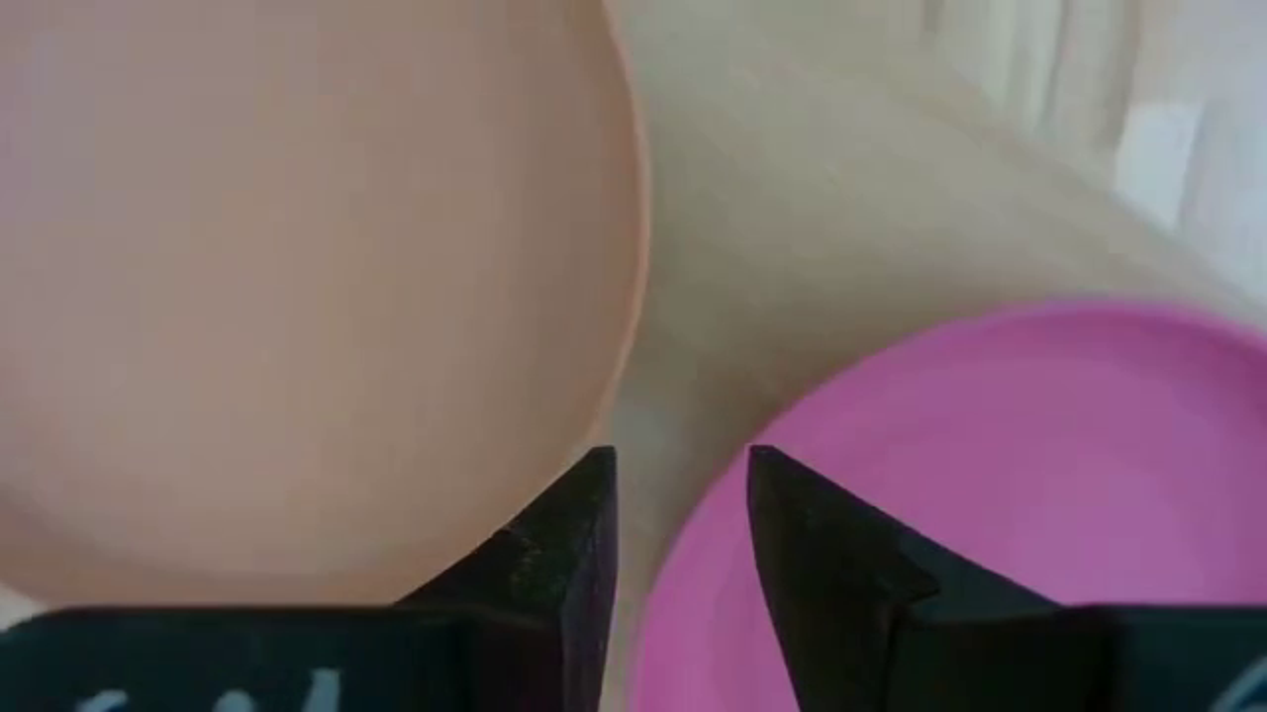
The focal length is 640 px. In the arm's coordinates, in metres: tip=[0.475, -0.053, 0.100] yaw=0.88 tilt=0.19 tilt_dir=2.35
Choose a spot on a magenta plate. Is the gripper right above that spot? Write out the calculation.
Magenta plate: pixel (990, 497)
Going straight down, the gripper lands at: (669, 398)
Error right in the picture ≈ 0.087 m
Error up in the picture ≈ -0.028 m
Picture right, in the arm's axes = (cos(yaw), sin(yaw)) = (cos(0.88), sin(0.88)) = (0.637, 0.771)
Picture up, in the arm's axes = (-sin(yaw), cos(yaw)) = (-0.771, 0.637)
Move = error right · picture right + error up · picture up = 0.087 · (0.637, 0.771) + (-0.028) · (-0.771, 0.637) = (0.077, 0.049) m
Target = tip + move = (0.475, -0.053) + (0.077, 0.049) = (0.552, -0.004) m
Distance to move = √(0.077² + 0.049²) = 0.091 m
Lined up (within 0.02 m)? 0.091 ≥ 0.02, so no
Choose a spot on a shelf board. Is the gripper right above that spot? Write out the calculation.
Shelf board: pixel (834, 178)
Going straight down, the gripper lands at: (669, 398)
Error right in the picture ≈ 0.039 m
Error up in the picture ≈ 0.053 m
Picture right, in the arm's axes = (cos(yaw), sin(yaw)) = (cos(0.88), sin(0.88)) = (0.637, 0.771)
Picture up, in the arm's axes = (-sin(yaw), cos(yaw)) = (-0.771, 0.637)
Move = error right · picture right + error up · picture up = 0.039 · (0.637, 0.771) + 0.053 · (-0.771, 0.637) = (-0.016, 0.064) m
Target = tip + move = (0.475, -0.053) + (-0.016, 0.064) = (0.459, 0.011) m
Distance to move = √((-0.016)² + 0.064²) = 0.066 m
Lined up (within 0.02 m)? 0.066 ≥ 0.02, so no
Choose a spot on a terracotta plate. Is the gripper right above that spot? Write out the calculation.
Terracotta plate: pixel (297, 275)
Going straight down, the gripper lands at: (669, 398)
Error right in the picture ≈ -0.088 m
Error up in the picture ≈ 0.031 m
Picture right, in the arm's axes = (cos(yaw), sin(yaw)) = (cos(0.88), sin(0.88)) = (0.637, 0.771)
Picture up, in the arm's axes = (-sin(yaw), cos(yaw)) = (-0.771, 0.637)
Move = error right · picture right + error up · picture up = -0.088 · (0.637, 0.771) + 0.031 · (-0.771, 0.637) = (-0.080, -0.048) m
Target = tip + move = (0.475, -0.053) + (-0.080, -0.048) = (0.395, -0.101) m
Distance to move = √((-0.080)² + (-0.048)²) = 0.093 m
Lined up (within 0.02 m)? 0.093 ≥ 0.02, so no
